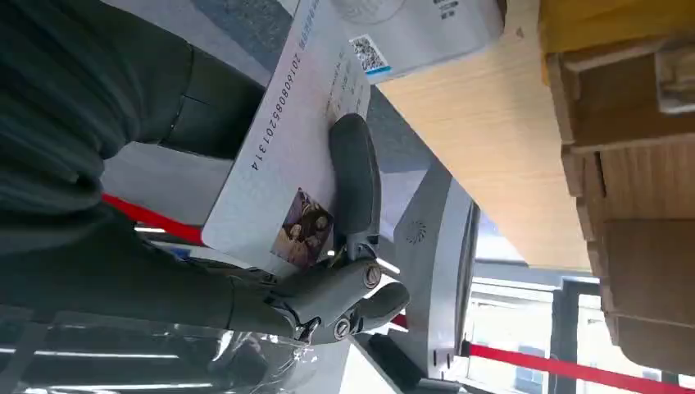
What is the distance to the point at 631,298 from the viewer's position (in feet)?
0.56

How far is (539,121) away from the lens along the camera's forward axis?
9.47 inches

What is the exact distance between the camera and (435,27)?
0.15 metres

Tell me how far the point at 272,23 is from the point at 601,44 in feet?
4.39

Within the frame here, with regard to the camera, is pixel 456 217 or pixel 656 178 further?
pixel 456 217

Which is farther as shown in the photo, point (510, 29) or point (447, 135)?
point (447, 135)

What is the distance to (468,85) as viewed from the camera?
225 millimetres

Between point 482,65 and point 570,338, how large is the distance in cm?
348.0

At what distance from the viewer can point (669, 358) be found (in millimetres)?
173

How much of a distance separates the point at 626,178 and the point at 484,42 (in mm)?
99

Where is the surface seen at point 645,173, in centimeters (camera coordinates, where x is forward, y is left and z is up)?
(16.8, -14.2, 1.2)

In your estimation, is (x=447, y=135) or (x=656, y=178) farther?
(x=447, y=135)

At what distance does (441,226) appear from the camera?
50.57 inches

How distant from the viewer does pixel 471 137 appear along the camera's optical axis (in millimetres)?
276

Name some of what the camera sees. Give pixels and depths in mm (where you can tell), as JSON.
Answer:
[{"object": "card", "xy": [287, 156]}, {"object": "white sensor", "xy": [417, 29], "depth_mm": 157}]

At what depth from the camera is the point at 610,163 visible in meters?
0.17

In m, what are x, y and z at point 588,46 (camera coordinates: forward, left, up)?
(0.104, -0.071, 0.046)

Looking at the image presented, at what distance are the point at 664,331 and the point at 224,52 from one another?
162.7 cm
